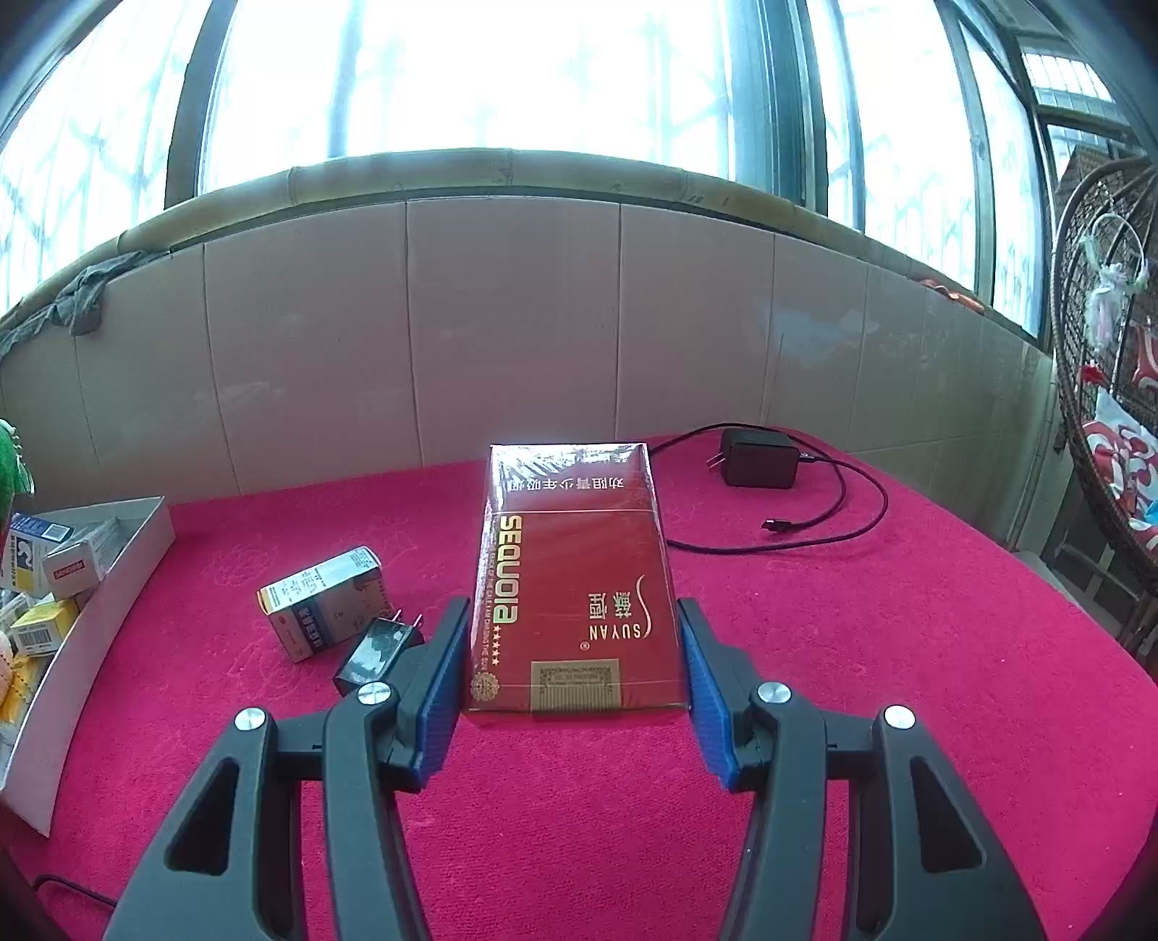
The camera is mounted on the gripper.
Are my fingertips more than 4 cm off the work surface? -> Yes
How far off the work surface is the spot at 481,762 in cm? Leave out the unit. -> 0.0
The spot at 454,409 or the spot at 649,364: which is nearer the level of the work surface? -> spot at 454,409
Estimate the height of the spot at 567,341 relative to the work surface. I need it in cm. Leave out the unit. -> 10.7
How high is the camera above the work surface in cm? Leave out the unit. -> 17.1
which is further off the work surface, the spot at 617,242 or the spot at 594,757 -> spot at 617,242
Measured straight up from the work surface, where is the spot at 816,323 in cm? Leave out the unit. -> 13.6
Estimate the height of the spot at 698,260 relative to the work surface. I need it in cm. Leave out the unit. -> 19.4
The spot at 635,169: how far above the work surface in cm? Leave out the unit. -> 29.7
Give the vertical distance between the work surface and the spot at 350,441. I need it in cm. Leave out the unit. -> 3.6
